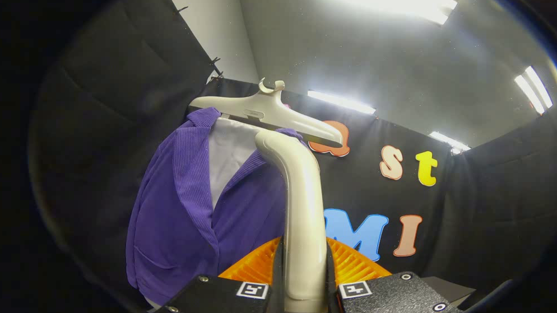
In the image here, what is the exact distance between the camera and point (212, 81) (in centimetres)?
115.7

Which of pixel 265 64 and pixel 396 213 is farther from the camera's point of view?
pixel 265 64

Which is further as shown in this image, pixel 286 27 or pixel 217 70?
pixel 286 27

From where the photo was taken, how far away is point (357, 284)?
0.182 ft

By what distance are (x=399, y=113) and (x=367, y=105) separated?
0.61 meters

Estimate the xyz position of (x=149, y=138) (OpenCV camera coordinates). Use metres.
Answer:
(-0.652, -0.104, 0.747)

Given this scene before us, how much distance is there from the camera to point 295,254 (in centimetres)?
9.5

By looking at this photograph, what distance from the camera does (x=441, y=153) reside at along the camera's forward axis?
92.0cm

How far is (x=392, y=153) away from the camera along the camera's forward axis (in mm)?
946

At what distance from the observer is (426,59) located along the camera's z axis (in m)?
1.39

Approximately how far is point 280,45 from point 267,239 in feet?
9.33

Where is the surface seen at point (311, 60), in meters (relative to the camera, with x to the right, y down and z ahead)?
(0.449, -1.665, 2.374)

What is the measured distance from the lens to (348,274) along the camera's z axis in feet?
0.23

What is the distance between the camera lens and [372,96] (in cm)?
261.0

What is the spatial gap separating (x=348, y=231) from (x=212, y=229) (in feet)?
2.34

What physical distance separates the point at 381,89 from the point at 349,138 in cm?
211.2

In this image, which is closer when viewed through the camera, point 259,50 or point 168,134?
point 168,134
